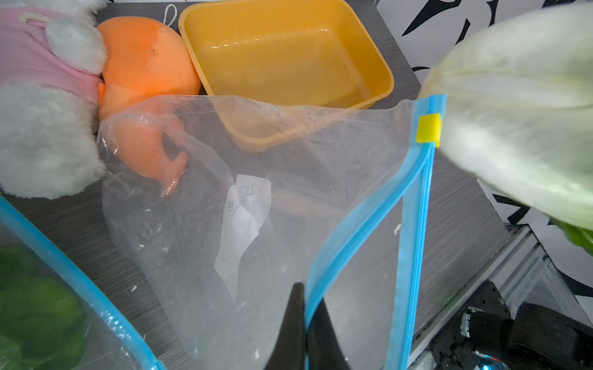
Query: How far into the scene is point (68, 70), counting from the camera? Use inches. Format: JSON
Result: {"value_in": 8.9}
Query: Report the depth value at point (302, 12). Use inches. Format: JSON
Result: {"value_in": 16.8}
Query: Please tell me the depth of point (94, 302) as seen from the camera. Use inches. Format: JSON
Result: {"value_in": 8.2}
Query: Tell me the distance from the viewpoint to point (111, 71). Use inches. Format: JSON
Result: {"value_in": 9.6}
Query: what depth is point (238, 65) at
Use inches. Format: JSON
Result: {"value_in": 15.4}
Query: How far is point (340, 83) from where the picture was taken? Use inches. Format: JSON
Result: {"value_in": 17.9}
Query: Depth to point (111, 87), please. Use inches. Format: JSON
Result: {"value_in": 9.8}
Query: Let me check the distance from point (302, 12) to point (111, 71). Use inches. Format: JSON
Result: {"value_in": 13.9}
